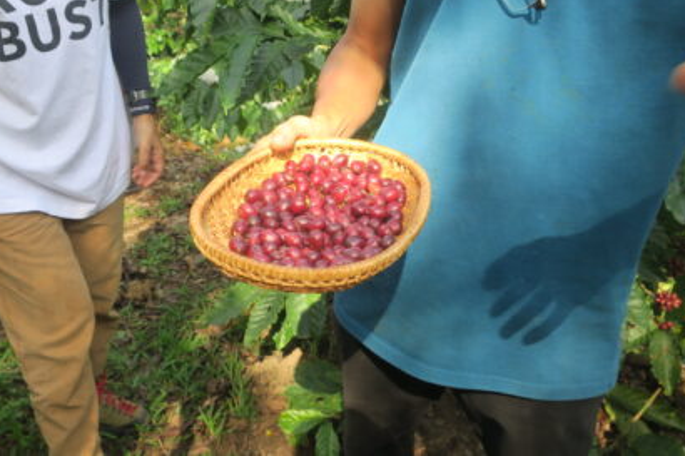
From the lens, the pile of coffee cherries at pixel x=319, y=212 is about 1.34 meters away.
